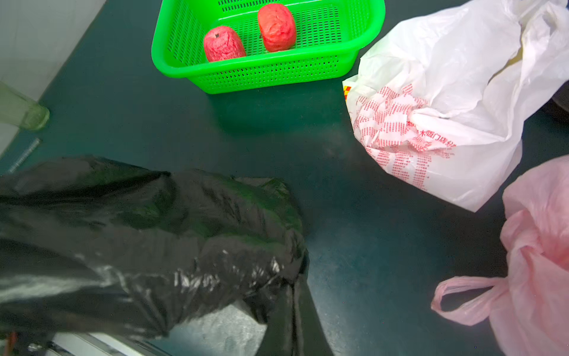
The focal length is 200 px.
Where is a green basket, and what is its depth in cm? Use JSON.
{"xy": [338, 26], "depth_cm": 42.2}
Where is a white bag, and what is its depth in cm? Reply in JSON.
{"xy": [439, 114], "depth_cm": 25.3}
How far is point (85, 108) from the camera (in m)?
0.468
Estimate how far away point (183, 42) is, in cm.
38.7
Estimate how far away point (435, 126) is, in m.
0.248
